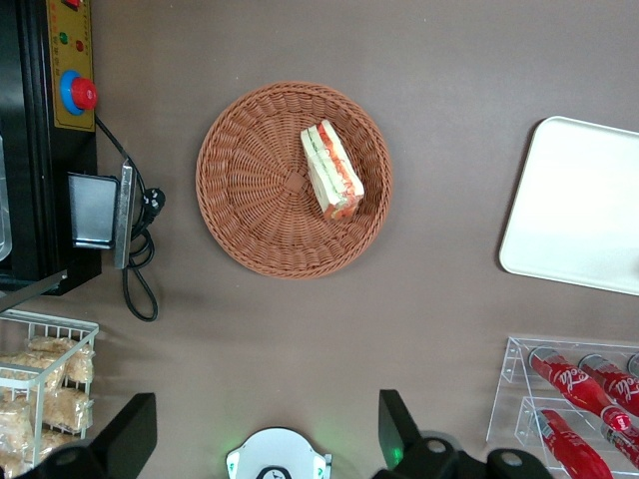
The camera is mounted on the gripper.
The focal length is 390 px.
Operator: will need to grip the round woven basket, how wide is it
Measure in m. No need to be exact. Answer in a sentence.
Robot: From the image, the width of the round woven basket is estimated at 0.29 metres.
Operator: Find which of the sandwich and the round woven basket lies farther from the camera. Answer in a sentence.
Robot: Seen from the camera, of the sandwich and the round woven basket the further one is the round woven basket.
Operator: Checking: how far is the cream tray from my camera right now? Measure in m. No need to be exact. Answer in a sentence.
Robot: The range from the camera to the cream tray is 0.65 metres.
